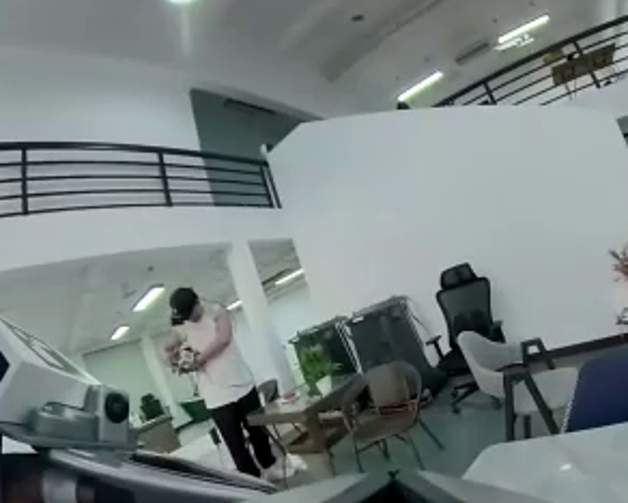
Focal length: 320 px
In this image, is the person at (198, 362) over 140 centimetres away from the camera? Yes
